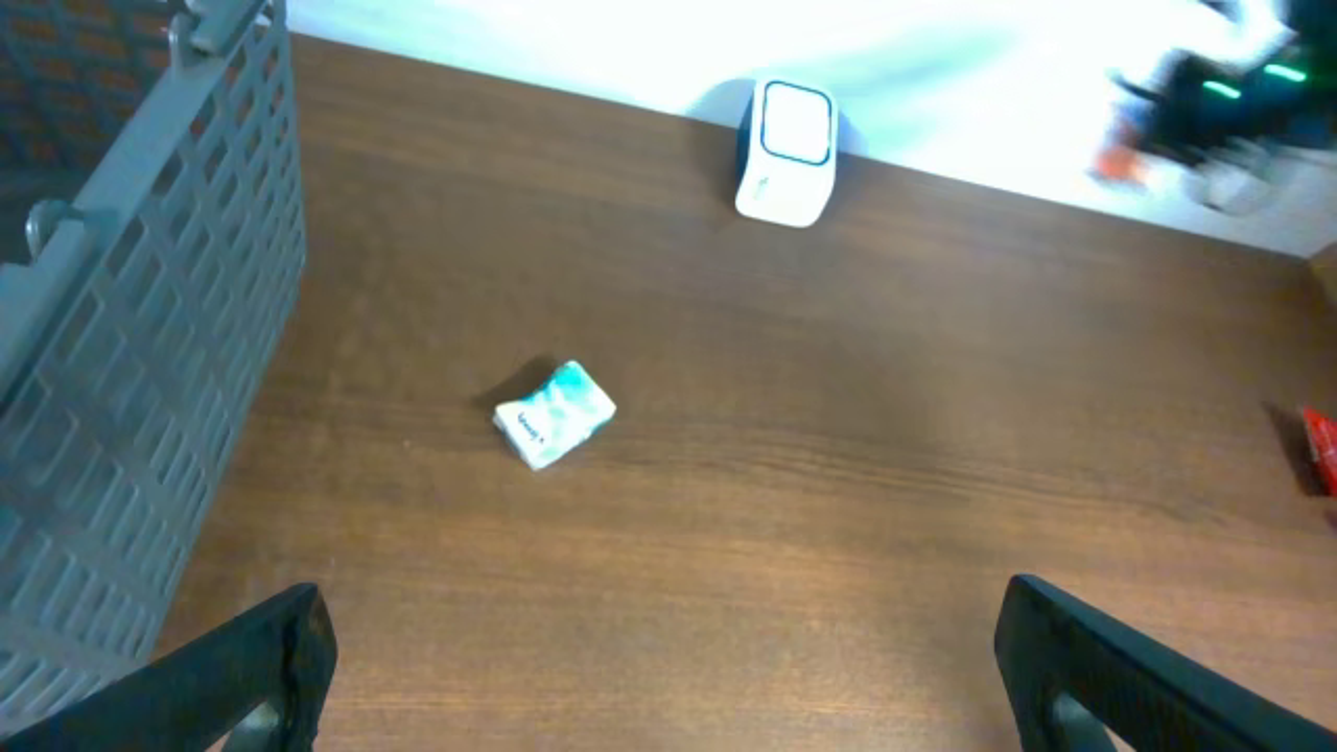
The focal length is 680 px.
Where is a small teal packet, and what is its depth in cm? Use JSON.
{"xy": [554, 418], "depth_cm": 48.5}
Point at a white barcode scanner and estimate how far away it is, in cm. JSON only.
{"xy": [790, 118], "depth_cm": 66.3}
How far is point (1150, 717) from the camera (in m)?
0.07
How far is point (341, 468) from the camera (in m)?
0.46
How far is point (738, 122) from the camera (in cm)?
75.6
